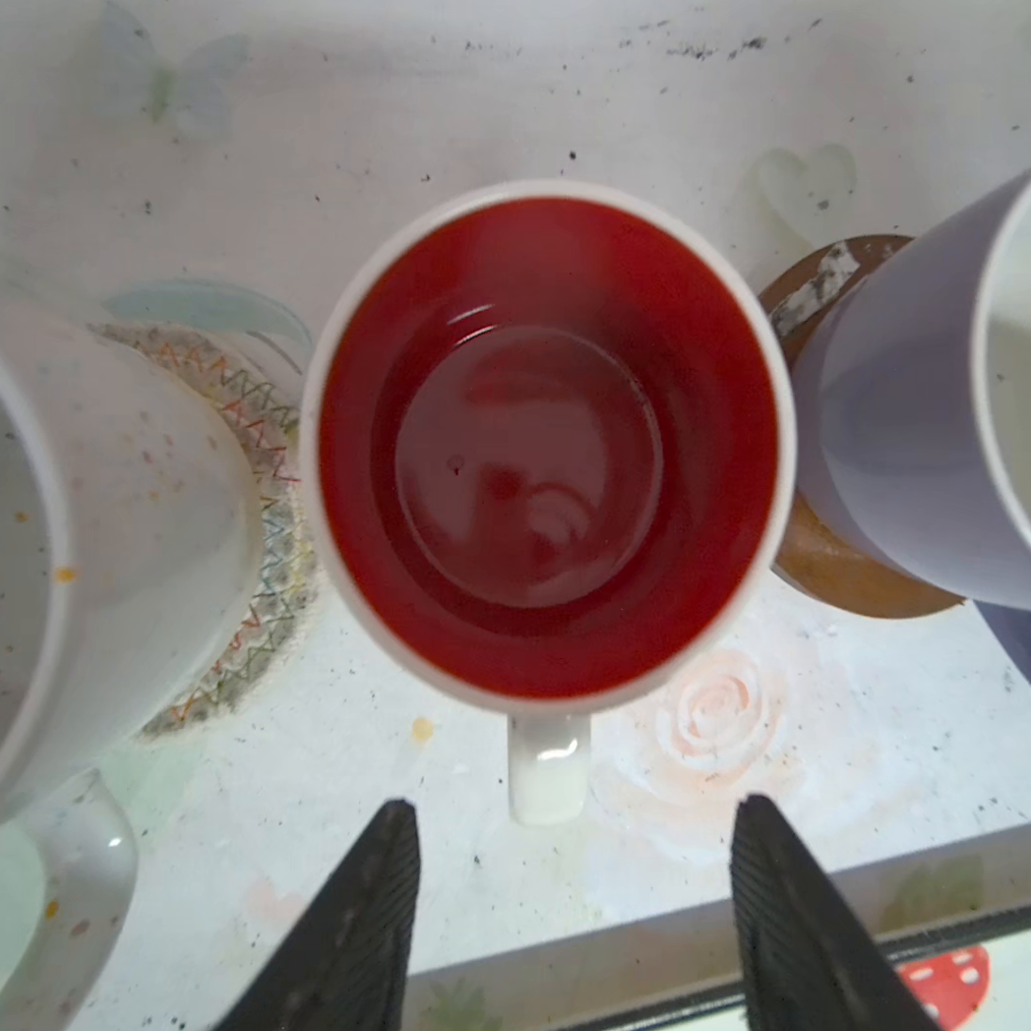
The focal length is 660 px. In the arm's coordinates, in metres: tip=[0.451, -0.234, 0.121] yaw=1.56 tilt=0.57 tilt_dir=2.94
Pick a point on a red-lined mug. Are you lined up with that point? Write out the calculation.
Red-lined mug: at (547, 447)
Going straight down, the gripper lands at: (530, 682)
Error right in the image ≈ 0.003 m
Error up in the image ≈ 0.064 m
Image right, in the arm's axes = (cos(yaw), sin(yaw)) = (cos(1.56), sin(1.56)) = (0.011, 1.000)
Image up, in the arm's axes = (-sin(yaw), cos(yaw)) = (-1.000, 0.011)
Move = error right × image right + error up × image up = 0.003 × (0.011, 1.000) + 0.064 × (-1.000, 0.011) = (-0.064, 0.004) m
New position = tip + move = (0.451, -0.234) + (-0.064, 0.004) = (0.387, -0.230) m
Distance to move = √((-0.064)² + 0.004²) = 0.064 m
Lined up (within 0.02 m)? 0.064 ≥ 0.02, so no
